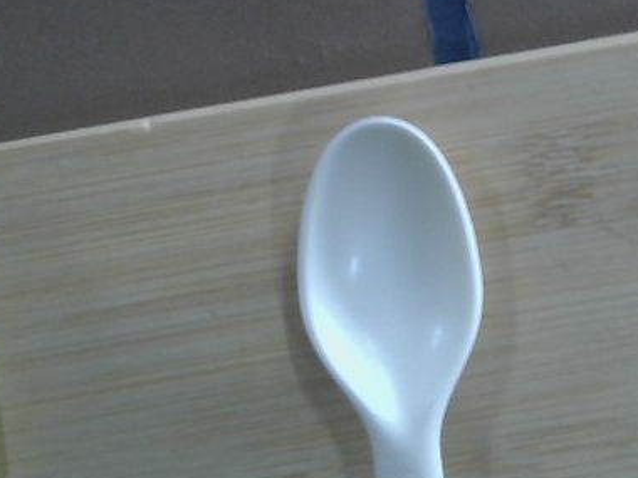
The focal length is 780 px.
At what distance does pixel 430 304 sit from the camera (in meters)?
0.146

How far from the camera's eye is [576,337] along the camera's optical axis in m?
0.154

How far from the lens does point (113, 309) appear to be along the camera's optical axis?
15.7cm

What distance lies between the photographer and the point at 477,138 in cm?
15.1

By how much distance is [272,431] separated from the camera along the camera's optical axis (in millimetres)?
157

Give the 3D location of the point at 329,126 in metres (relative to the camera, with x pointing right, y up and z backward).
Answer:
(0.002, 0.022, -0.153)

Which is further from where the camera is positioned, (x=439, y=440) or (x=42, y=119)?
(x=42, y=119)

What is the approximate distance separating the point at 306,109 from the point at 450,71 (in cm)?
2.9

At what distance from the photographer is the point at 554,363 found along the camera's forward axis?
0.506 feet

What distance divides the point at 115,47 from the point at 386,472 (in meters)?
0.103

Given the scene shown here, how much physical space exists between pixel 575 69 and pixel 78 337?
111mm

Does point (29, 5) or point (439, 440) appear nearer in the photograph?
point (439, 440)

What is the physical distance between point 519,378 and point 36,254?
99 millimetres

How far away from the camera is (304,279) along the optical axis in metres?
0.147

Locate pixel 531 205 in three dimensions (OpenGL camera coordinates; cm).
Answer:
(4.2, 0.7, -15.2)

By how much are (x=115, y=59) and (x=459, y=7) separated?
0.074 metres

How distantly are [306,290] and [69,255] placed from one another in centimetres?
4.8

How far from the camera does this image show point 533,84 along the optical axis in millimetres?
150

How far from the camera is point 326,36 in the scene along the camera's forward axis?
0.541 feet

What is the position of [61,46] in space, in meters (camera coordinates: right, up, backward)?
(-0.055, 0.041, -0.168)
